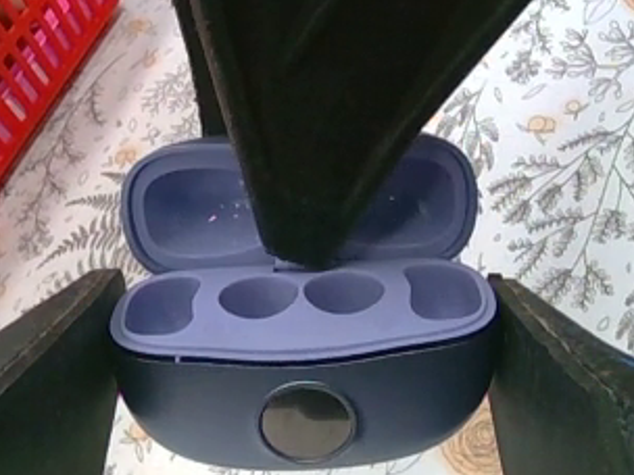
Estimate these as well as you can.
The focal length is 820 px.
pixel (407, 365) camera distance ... 12.5 cm
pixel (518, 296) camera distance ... 13.1 cm
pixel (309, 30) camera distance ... 11.7 cm
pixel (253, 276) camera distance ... 13.7 cm
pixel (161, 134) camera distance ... 49.9 cm
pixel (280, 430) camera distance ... 12.9 cm
